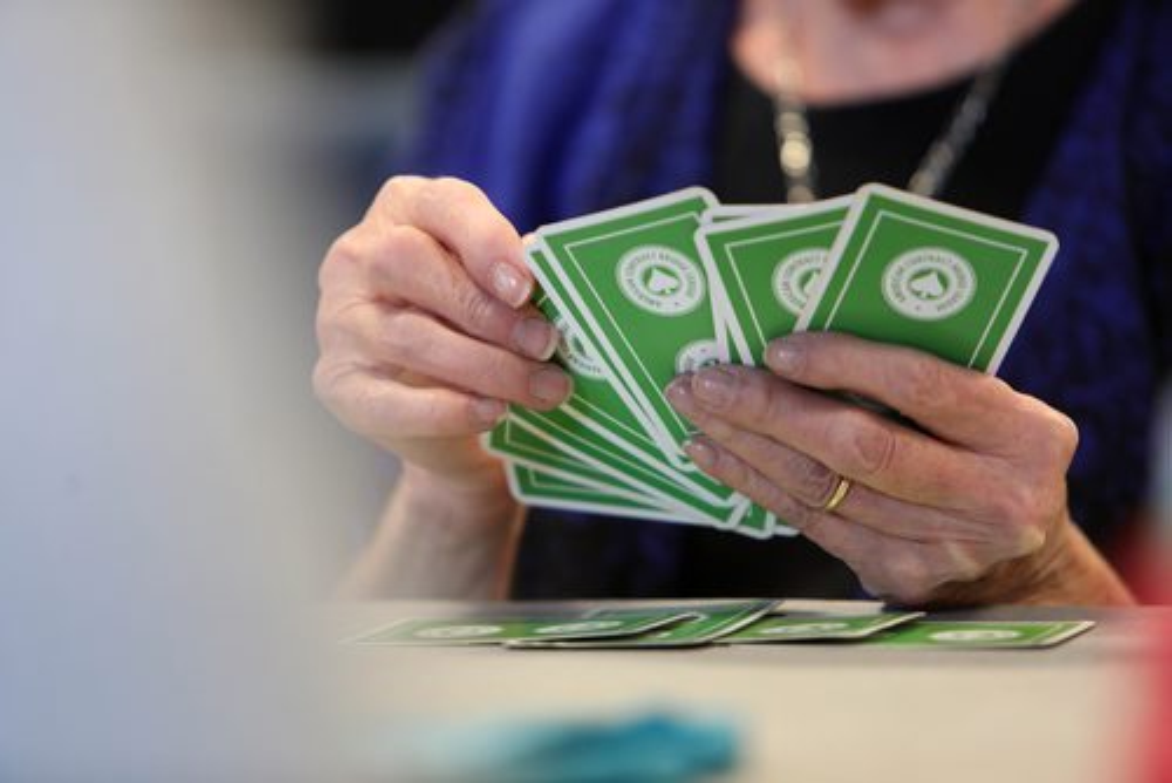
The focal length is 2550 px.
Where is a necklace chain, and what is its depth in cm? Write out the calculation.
Location: (929, 162)
Edge pixels: (779, 144), (983, 120)
Span in pixels = sqrt((983 - 779)^2 + (144 - 120)^2) = 205 px
Actual span ≈ 7.7 cm
Depth = focal length * actual span / span in pixels = 2550 * 7.7 / 205 = 95.8 cm
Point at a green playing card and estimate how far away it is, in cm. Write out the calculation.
Location: (521, 627)
Edge pixels: (348, 641), (687, 615)
Span in pixels = sqrt((687 - 348)^2 + (641 - 615)^2) = 340 px
Actual span ≈ 8.7 cm
Depth = focal length * actual span / span in pixels = 2550 * 8.7 / 340 = 65.2 cm
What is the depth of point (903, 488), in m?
0.65
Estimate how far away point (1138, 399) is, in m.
0.85
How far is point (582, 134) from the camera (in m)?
0.98
